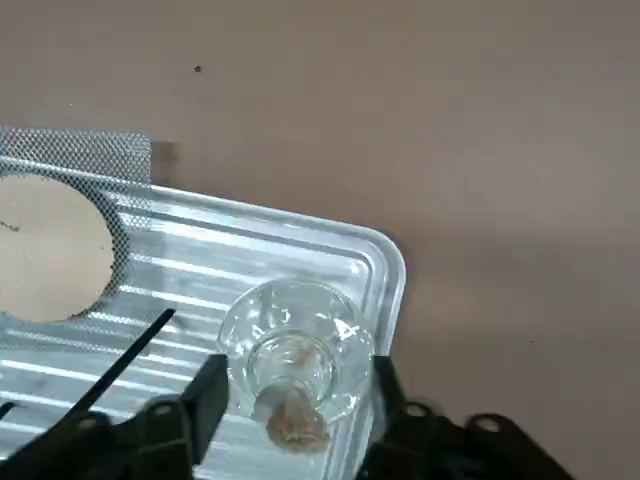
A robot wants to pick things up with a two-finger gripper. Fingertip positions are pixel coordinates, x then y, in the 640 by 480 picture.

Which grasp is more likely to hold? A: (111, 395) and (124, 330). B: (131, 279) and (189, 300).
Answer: A

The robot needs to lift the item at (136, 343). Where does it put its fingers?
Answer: [[100, 343], [155, 367]]

